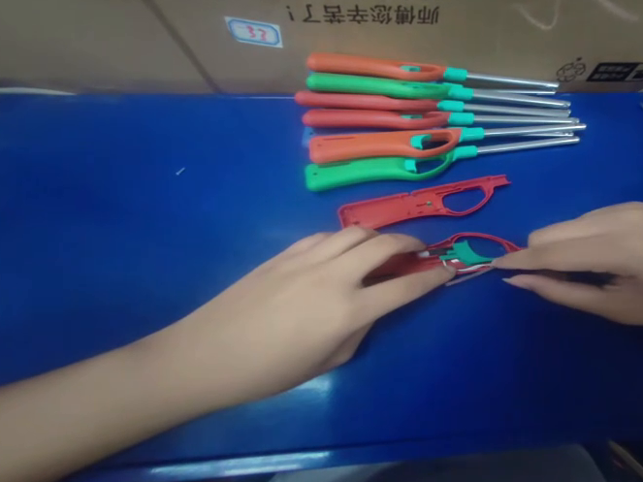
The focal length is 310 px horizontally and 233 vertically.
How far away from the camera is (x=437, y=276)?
0.193 m

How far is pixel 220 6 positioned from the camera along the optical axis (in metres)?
0.256

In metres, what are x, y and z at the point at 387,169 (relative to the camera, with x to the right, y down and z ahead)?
(0.054, -0.079, 0.254)

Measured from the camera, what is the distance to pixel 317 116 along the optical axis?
0.264 m

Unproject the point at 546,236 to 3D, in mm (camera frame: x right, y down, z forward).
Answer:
(128, -1, 155)

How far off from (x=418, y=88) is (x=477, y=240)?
0.643 feet

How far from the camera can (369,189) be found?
266 millimetres

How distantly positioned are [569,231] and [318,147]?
7.96 inches

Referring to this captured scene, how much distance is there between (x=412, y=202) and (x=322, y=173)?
82mm

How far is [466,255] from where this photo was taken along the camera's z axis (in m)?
0.211

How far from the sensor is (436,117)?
25.0cm

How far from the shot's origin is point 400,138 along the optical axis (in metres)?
0.248

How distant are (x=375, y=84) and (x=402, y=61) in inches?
2.53

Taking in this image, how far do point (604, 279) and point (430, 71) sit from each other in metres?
0.286

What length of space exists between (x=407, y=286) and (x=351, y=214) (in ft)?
0.335

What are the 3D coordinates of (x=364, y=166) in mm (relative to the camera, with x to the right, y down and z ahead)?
(35, -83, 258)

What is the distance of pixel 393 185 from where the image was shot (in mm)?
261

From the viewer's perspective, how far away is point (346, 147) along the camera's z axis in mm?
250
